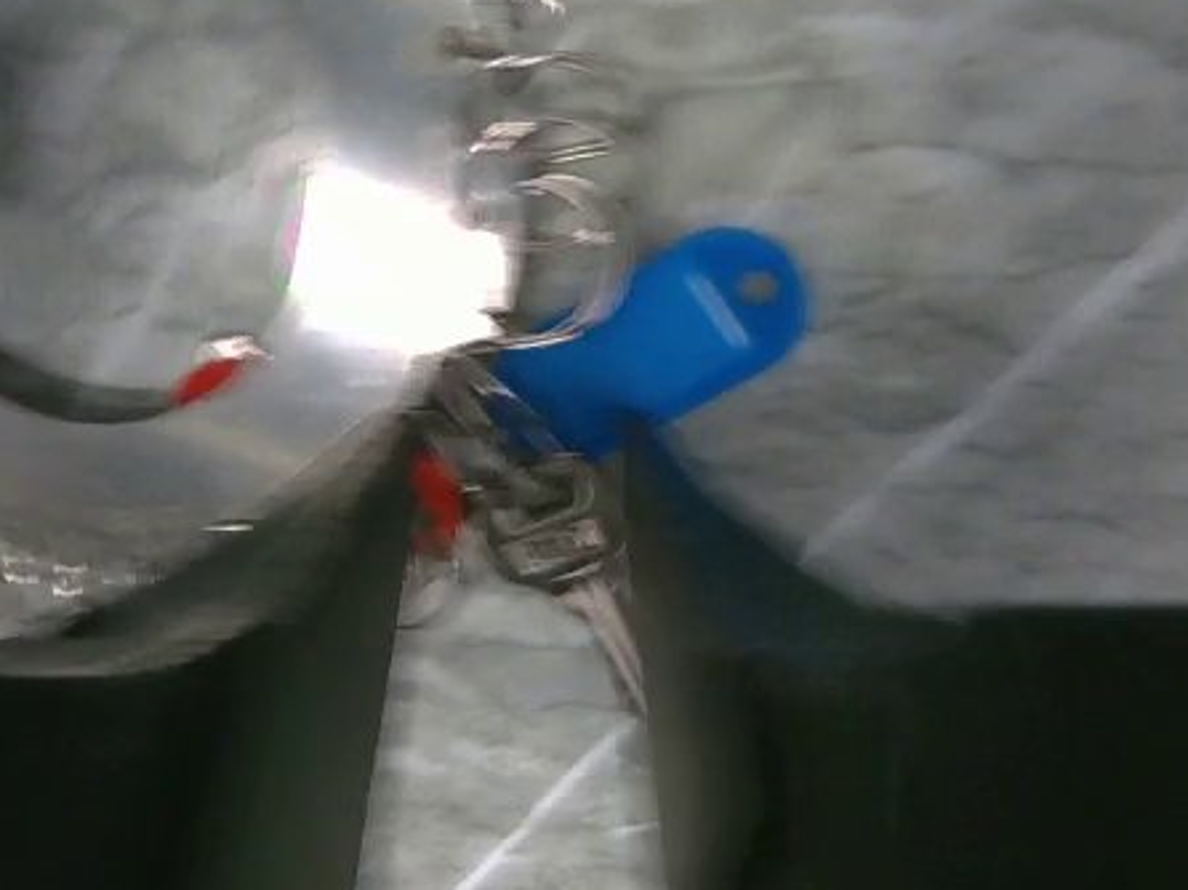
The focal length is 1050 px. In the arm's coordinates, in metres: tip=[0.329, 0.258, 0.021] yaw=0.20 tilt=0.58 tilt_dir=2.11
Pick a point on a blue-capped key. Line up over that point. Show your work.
Blue-capped key: pixel (717, 307)
Where the gripper would land: (522, 415)
Gap right in the picture ≈ 0.028 m
Gap up in the picture ≈ 0.018 m
Picture right, in the arm's axes = (cos(yaw), sin(yaw)) = (cos(0.20), sin(0.20)) = (0.980, 0.199)
Picture up, in the arm's axes = (-sin(yaw), cos(yaw)) = (-0.199, 0.980)
Move = gap right × picture right + gap up × picture up = 0.028 × (0.980, 0.199) + 0.018 × (-0.199, 0.980) = (0.024, 0.023) m
Target = tip + move = (0.329, 0.258) + (0.024, 0.023) = (0.353, 0.281) m
Length of the move = √(0.024² + 0.023²) = 0.033 m
Lined up before the move (within 0.02 m)? 0.033 ≥ 0.02, so no
